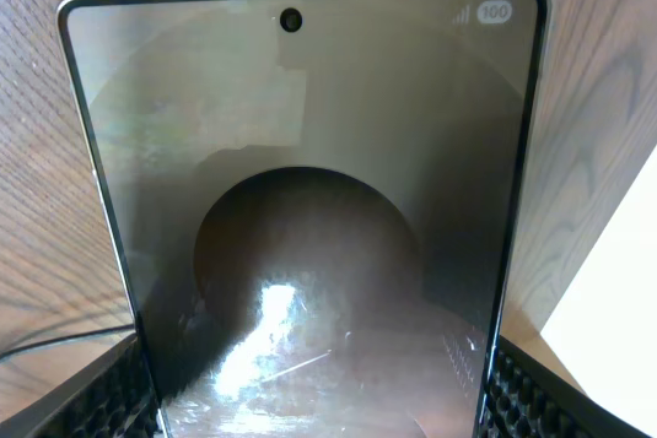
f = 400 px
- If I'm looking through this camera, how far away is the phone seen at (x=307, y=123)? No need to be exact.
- 72 millimetres
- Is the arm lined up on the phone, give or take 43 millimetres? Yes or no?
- no
